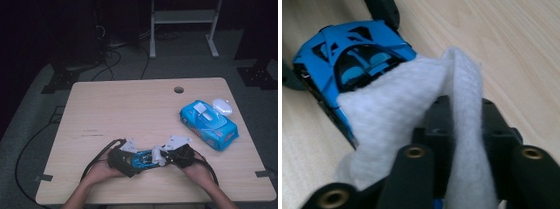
1. Looking at this photo, what's the depth of the white wet wipe at pixel column 402, row 109?
Roughly 3.9 inches from the viewpoint.
2. Guess how far pixel column 292, row 74 is from the lens.
Its depth is about 5.4 inches.
3. Estimate how far from the lens pixel column 413, row 36 is.
7.5 inches.
